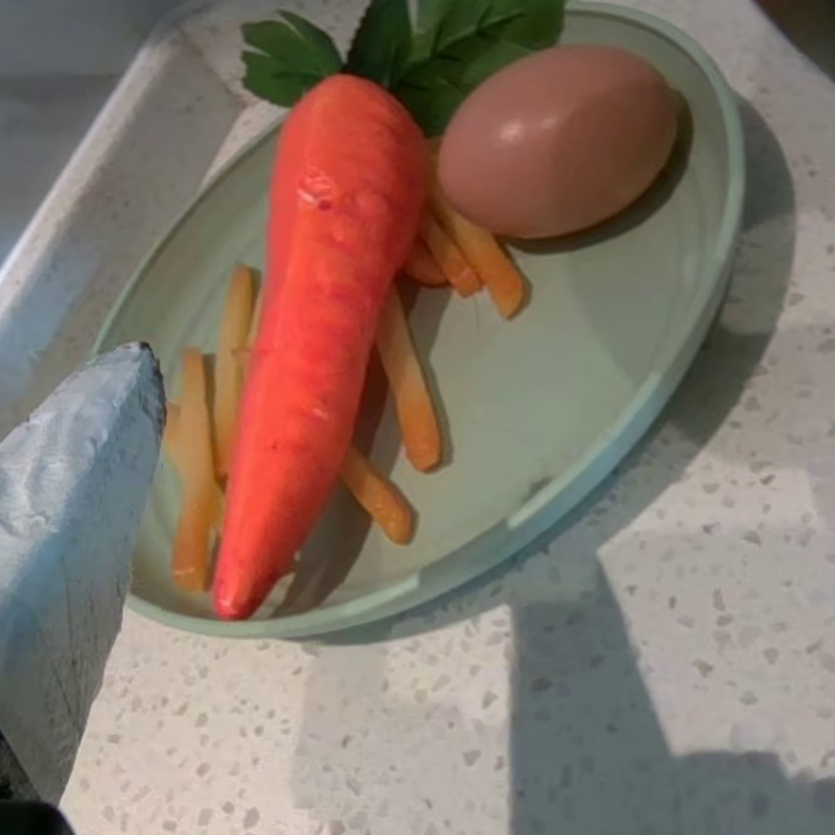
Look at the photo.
Operator: Moving the pale green plate at pixel (554,376) away from the photo's centre by pushing: which side is the pusher on, right or left?
Robot: left
Operator: Viewed from the camera, which direction does the carrot move if it trades places with the egg at pixel (554,150): left or right?
Robot: right
Operator: If the egg at pixel (554,150) stays put and the carrot is nudged sideways toward it, is the carrot nudged left or right?
Robot: right
